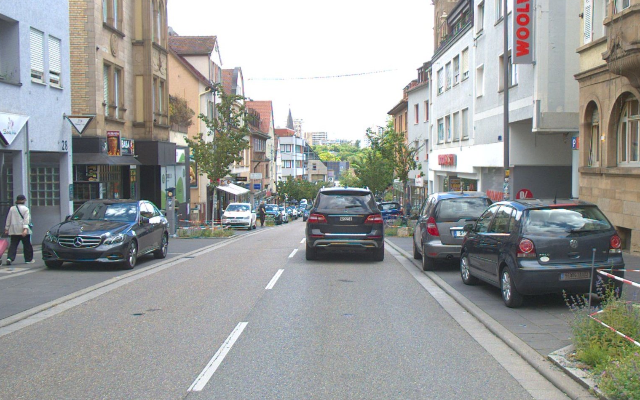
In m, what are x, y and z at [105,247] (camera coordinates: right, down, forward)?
(-4.49, 0.96, 14.50)

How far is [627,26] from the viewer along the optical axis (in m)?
14.2

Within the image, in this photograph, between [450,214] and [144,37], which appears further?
[144,37]

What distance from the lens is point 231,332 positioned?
7.90 meters

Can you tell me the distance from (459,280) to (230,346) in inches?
266

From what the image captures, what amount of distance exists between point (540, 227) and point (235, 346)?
15.0 ft

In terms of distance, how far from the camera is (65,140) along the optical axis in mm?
22278

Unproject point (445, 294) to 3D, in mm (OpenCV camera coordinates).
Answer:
(2063, 1476, 11150)

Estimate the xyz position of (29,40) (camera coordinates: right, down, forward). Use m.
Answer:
(-8.30, -4.37, 19.80)

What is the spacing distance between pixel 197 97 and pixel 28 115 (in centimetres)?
2809

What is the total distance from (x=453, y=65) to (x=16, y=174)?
2299cm

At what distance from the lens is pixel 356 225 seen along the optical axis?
51.4ft

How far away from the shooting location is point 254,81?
45.3 m

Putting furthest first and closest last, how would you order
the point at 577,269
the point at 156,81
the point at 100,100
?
the point at 156,81 > the point at 100,100 > the point at 577,269

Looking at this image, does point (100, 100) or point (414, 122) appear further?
point (414, 122)

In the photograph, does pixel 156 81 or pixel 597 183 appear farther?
pixel 156 81

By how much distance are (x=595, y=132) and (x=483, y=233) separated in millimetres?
8546

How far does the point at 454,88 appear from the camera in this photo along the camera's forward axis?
120 feet

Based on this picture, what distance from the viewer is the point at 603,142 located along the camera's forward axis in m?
17.3

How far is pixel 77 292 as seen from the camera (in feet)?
37.9

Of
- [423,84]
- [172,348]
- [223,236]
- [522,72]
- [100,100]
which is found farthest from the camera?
[423,84]

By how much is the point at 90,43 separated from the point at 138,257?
12604 millimetres

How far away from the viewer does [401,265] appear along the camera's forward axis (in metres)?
15.6
